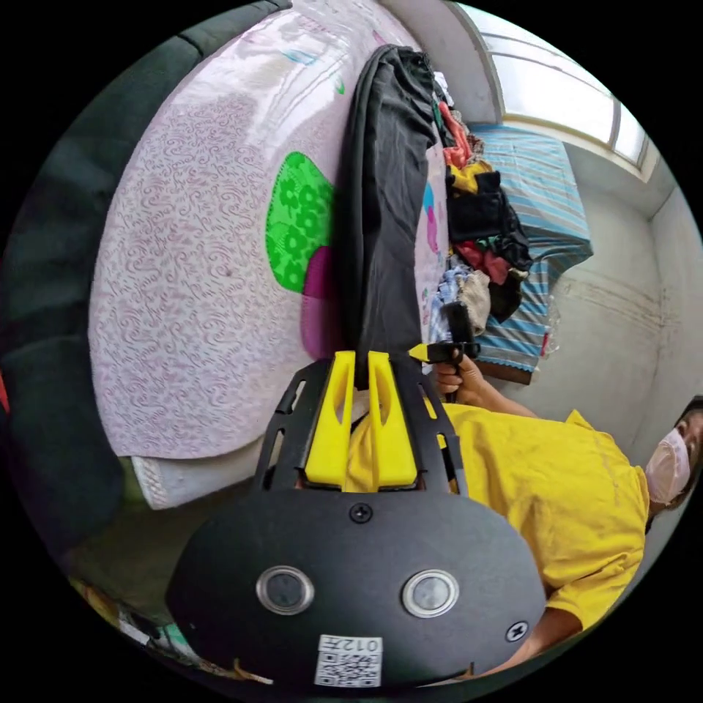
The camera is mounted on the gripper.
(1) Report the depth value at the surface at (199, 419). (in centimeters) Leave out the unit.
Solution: 11.0
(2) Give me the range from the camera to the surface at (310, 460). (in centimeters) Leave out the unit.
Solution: 6.7
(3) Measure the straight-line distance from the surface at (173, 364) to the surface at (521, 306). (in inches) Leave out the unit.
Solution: 69.8
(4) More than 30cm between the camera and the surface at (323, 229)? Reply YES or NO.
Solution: NO
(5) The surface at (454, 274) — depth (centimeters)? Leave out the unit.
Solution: 75.1
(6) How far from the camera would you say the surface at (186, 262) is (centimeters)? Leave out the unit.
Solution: 8.8
